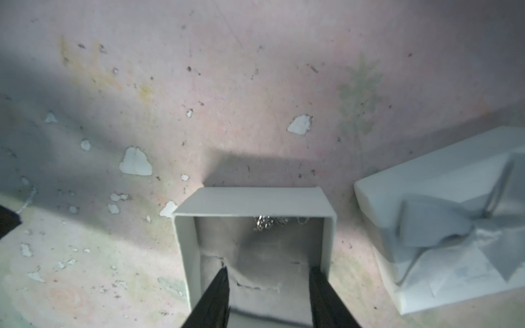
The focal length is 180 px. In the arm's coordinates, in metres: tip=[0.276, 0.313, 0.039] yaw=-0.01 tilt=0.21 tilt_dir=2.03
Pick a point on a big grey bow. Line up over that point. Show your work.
Big grey bow: at (434, 220)
Going straight down, the gripper lands at: (270, 241)
Gap right in the picture: about 0.074 m
Gap up in the picture: about 0.033 m
Picture right, in the arm's axes = (cos(yaw), sin(yaw)) = (cos(-0.01), sin(-0.01)) = (1.000, -0.010)
Picture up, in the arm's axes = (-sin(yaw), cos(yaw)) = (0.010, 1.000)
Move = gap right * picture right + gap up * picture up = 0.074 * (1.000, -0.010) + 0.033 * (0.010, 1.000) = (0.074, 0.032) m
Goal = tip + move = (0.276, 0.313) + (0.074, 0.032) = (0.350, 0.345) m
Distance to move = sqrt(0.074^2 + 0.032^2) = 0.081 m
Already lined up (within 0.02 m)? 0.081 >= 0.02, so no
